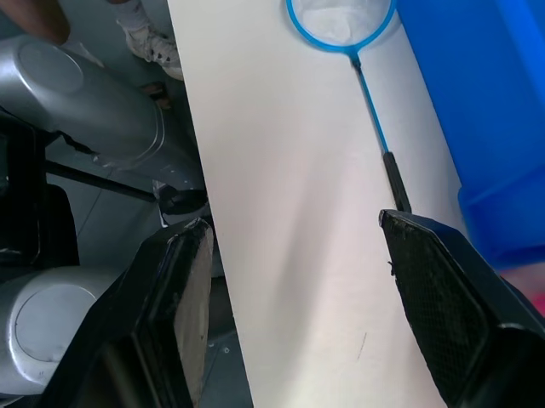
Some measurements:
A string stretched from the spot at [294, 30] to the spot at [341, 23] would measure 3.2 centimetres.
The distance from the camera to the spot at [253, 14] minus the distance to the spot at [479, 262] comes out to 16.4 centimetres.
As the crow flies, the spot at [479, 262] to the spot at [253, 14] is 22.4 centimetres.
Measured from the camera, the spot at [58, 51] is 32.4 centimetres away.
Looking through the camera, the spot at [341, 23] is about 21.8 centimetres away.
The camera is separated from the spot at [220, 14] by 23.3 centimetres.
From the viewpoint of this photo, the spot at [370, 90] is 20.6 centimetres away.
